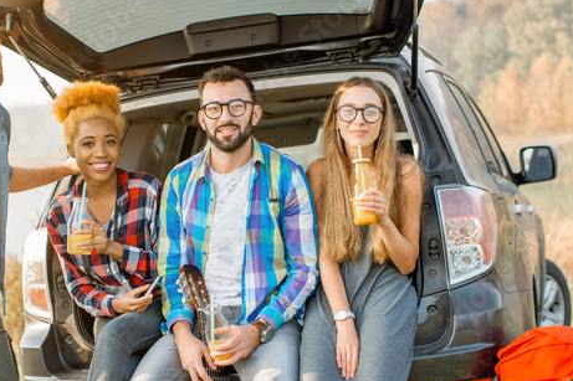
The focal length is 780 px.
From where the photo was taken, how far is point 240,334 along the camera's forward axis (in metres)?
2.48

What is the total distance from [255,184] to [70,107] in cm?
79

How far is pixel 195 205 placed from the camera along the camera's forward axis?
9.04 feet

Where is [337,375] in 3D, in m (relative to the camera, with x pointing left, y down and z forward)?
(-0.16, 0.59, 2.49)

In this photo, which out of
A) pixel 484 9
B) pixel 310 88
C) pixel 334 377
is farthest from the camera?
pixel 484 9

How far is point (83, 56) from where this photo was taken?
3410 millimetres

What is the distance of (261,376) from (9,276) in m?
6.38

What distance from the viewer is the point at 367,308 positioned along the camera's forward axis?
2575 millimetres

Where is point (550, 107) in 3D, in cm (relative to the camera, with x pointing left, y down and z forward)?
(-1334, -417, 4200)

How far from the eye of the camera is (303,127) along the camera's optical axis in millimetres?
4679

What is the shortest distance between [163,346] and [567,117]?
41417mm

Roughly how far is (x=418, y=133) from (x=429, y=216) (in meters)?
0.34

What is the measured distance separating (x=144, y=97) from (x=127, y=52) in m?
0.26

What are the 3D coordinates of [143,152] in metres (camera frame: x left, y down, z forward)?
(0.64, -0.17, 3.48)

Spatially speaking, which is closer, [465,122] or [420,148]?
[420,148]

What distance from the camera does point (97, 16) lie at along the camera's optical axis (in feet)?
10.1

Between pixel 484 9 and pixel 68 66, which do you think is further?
pixel 484 9

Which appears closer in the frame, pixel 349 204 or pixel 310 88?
pixel 349 204

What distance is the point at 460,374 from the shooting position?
2493mm

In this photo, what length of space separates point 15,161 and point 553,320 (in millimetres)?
3628

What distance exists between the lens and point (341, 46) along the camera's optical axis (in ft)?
10.6

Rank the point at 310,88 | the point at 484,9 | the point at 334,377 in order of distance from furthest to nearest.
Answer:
the point at 484,9 → the point at 310,88 → the point at 334,377

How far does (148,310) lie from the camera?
9.14ft
